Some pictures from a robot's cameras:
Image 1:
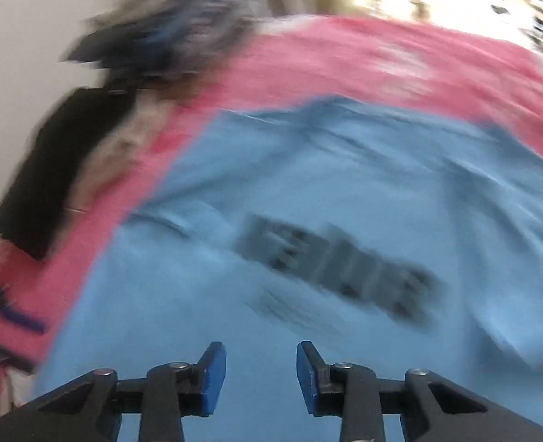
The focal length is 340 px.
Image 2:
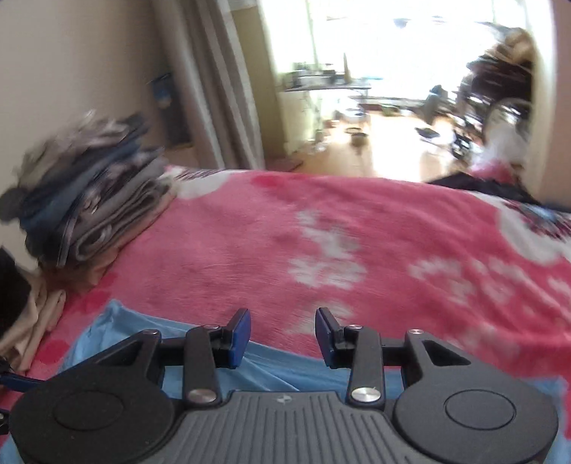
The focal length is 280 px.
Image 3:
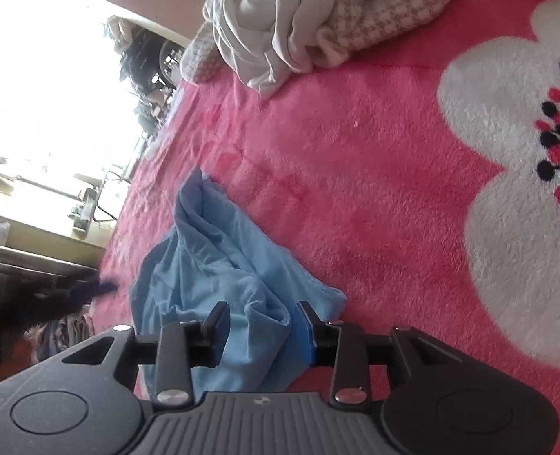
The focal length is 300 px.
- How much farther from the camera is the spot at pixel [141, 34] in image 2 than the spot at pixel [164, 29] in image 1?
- 548 millimeters
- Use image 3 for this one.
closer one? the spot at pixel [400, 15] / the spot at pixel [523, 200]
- the spot at pixel [523, 200]
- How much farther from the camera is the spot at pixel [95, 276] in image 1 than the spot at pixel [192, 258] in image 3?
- 52 millimeters
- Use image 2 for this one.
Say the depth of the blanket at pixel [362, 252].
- 270 millimeters
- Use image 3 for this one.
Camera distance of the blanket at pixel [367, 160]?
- 197 millimeters
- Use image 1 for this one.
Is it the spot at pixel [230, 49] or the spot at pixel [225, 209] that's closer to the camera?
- the spot at pixel [225, 209]
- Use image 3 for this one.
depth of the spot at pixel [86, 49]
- 2122 millimeters
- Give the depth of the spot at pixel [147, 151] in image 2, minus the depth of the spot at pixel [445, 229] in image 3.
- 253 millimeters
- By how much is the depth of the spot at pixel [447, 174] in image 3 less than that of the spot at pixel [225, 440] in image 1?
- 52 millimeters
